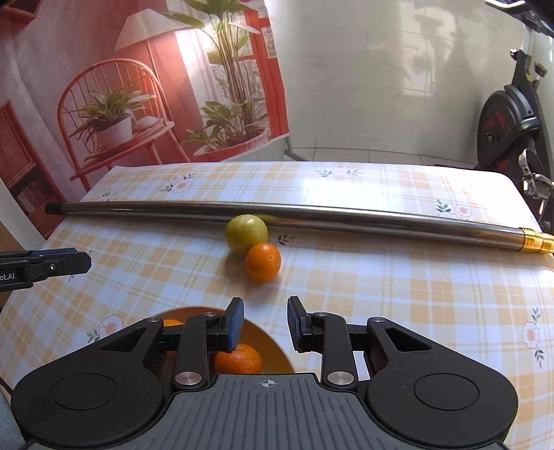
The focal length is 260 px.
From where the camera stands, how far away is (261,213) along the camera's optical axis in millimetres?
301

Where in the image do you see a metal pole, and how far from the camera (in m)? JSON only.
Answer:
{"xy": [311, 216], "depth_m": 0.282}

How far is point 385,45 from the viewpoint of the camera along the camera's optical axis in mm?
814

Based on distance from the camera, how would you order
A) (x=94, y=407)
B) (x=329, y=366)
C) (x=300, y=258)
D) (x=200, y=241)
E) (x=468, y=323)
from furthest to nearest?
(x=200, y=241), (x=300, y=258), (x=468, y=323), (x=329, y=366), (x=94, y=407)

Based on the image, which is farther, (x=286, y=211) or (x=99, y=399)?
(x=286, y=211)

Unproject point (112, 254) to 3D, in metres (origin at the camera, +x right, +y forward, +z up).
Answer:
(-0.231, 0.341, -0.019)

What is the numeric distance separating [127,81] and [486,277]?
3.400 ft

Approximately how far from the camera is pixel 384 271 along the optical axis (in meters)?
0.24

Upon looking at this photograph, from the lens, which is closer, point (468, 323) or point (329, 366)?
point (329, 366)

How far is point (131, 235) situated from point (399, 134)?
130.2 centimetres

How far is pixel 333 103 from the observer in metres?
1.12

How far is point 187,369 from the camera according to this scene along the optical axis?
0.06 metres

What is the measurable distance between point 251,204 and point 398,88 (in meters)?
1.15

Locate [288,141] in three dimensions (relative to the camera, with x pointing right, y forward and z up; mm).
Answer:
(113, 1180, 483)

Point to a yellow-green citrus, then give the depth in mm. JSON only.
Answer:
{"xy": [247, 233], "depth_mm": 267}

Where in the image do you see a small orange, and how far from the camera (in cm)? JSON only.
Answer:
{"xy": [264, 261], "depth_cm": 24.4}

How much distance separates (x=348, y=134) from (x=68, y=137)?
1281 millimetres

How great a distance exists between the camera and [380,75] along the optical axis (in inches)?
36.85

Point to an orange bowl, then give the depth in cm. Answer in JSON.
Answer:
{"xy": [273, 342], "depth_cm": 18.9}

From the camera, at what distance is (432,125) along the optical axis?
101.3cm

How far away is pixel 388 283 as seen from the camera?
0.754 ft
